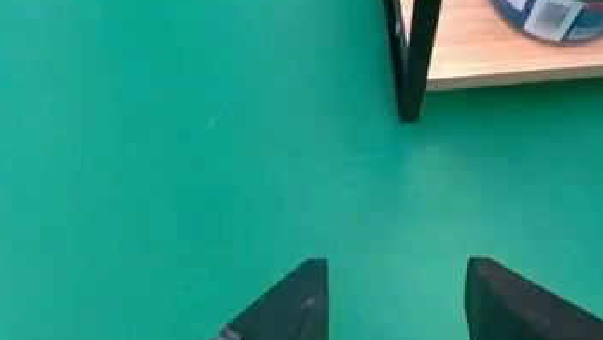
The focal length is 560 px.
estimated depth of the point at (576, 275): 271 mm.
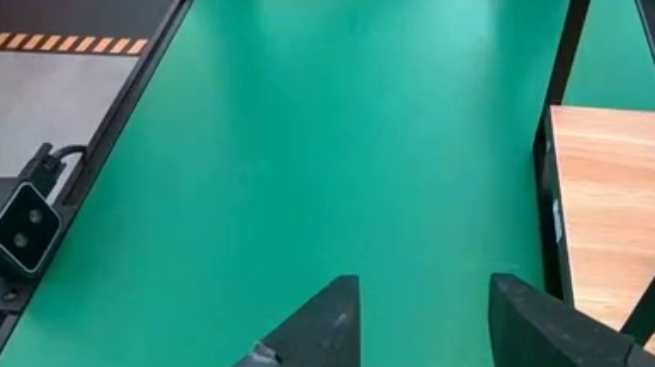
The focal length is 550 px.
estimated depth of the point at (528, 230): 349 mm.
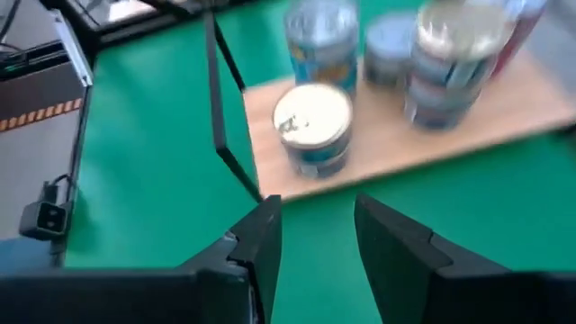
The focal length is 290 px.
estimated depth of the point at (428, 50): 286 mm.
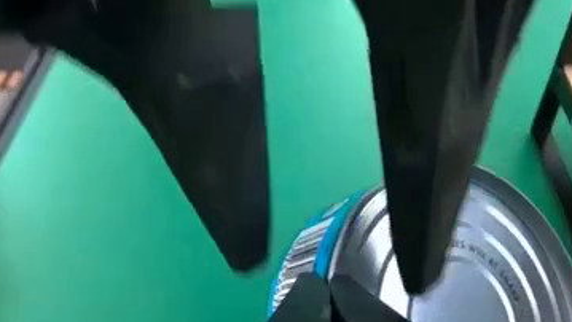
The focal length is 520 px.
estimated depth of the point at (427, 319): 125 mm.
